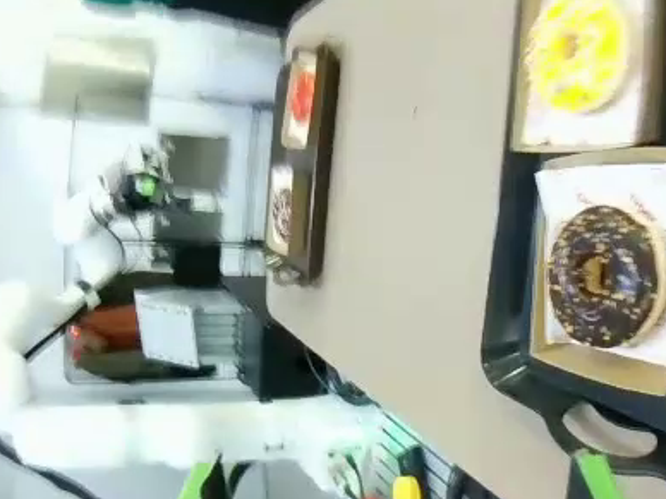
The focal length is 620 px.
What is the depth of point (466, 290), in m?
0.599
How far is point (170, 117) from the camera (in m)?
4.130
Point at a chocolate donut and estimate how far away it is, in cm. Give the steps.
Position in the image: (606, 276)
Endpoints: (597, 347), (607, 207)
Apparent size = √((607 - 597)² + (347 - 207)²) = 140 px
True size ≈ 9.0 cm
Distance = focal length · true size / apparent size = 620 · 9.0 / 140 = 39.9 cm
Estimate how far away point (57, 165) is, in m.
3.808
